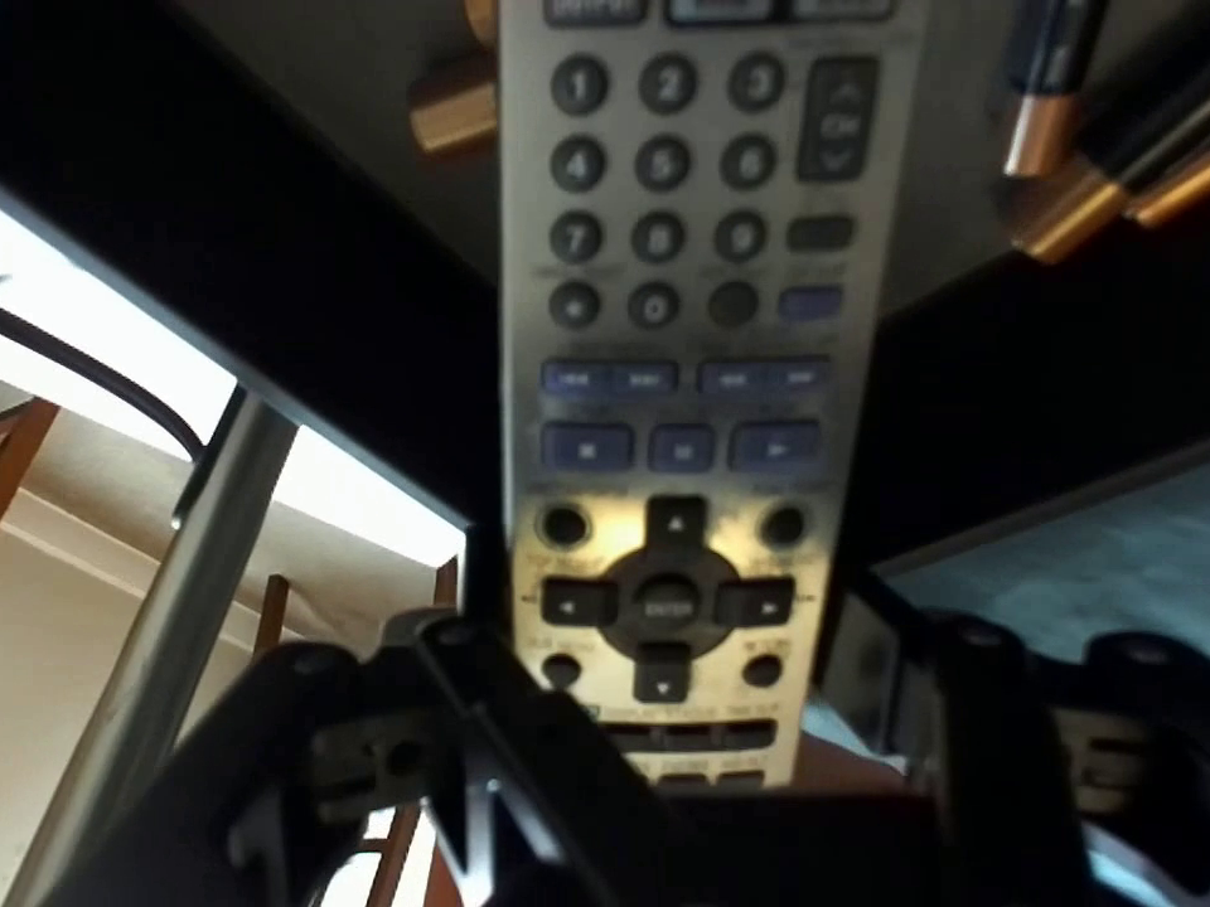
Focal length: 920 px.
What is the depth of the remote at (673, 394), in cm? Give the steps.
Physical size ~ 4.9 cm
Endpoints: (502, 394), (862, 394)
Apparent size = 862 - 502 = 360 px
Distance from the camera = focal length * physical size / apparent size = 920 * 4.9 / 360 = 12.5 cm
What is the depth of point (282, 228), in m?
0.163
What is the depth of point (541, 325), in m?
0.122
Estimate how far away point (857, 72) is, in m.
0.106
